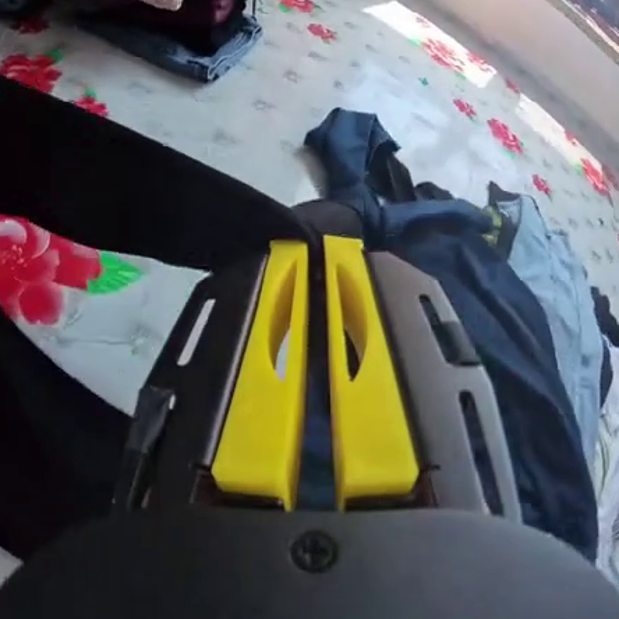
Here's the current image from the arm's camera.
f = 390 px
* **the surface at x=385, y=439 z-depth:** 2.7 inches
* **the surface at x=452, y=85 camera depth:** 38.3 inches
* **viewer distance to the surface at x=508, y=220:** 27.3 inches
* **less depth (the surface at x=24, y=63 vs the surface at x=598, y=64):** the surface at x=24, y=63
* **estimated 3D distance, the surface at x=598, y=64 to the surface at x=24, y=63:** 72.4 inches
